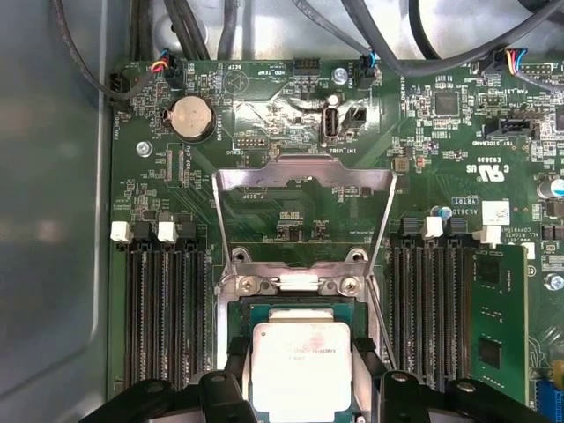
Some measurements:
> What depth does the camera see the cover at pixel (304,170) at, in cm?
Roughly 16.1 cm from the viewpoint.
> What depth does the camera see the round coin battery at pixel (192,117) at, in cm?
Roughly 16.3 cm from the viewpoint.
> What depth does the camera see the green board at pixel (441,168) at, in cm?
Roughly 16.7 cm from the viewpoint.
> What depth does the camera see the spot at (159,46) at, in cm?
Roughly 18.8 cm from the viewpoint.
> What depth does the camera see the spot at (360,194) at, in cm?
Roughly 16.6 cm from the viewpoint.
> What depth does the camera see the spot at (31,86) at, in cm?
Roughly 11.8 cm from the viewpoint.
